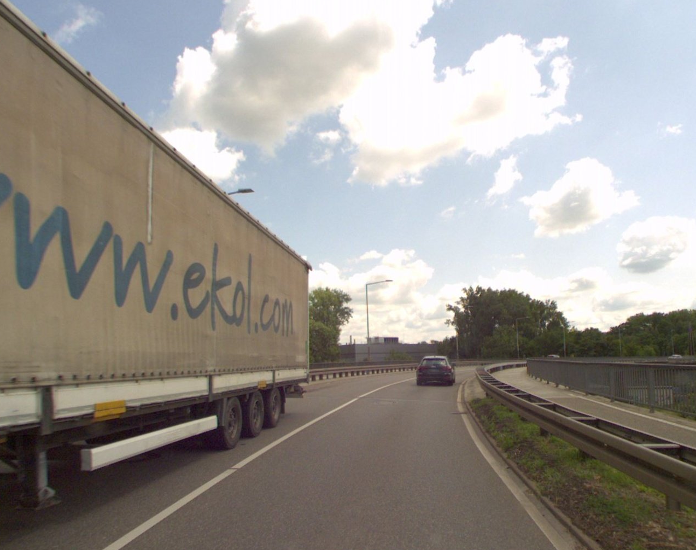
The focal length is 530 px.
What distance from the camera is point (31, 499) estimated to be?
467 centimetres

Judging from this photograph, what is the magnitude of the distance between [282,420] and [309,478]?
5044mm

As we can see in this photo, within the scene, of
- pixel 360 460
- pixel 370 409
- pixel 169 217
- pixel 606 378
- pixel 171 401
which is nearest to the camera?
pixel 171 401

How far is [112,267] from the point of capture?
5400 mm

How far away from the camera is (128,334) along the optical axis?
18.2 ft

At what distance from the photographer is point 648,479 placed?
3.86m

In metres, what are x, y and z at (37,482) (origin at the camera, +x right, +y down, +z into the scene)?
(-2.46, 1.64, 4.19)

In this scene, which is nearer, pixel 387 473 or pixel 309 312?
pixel 387 473

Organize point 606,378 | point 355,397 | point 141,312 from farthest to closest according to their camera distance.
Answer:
point 355,397
point 606,378
point 141,312

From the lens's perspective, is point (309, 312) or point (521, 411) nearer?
point (521, 411)

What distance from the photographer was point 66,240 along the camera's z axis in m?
4.77

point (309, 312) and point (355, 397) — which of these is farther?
point (355, 397)

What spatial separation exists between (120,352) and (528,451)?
529 cm

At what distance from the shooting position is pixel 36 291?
4.33 meters

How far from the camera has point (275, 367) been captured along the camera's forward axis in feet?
35.8

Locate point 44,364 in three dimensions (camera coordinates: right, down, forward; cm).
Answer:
(-240, 72, 432)

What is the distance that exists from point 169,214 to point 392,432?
606cm

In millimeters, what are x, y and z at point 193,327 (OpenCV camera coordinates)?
(-2023, 711, 7120)

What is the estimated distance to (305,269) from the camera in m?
14.3

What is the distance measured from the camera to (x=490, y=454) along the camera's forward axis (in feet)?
25.8

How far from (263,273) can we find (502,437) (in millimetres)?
5404

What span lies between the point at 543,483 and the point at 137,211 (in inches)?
214

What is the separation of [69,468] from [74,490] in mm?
219
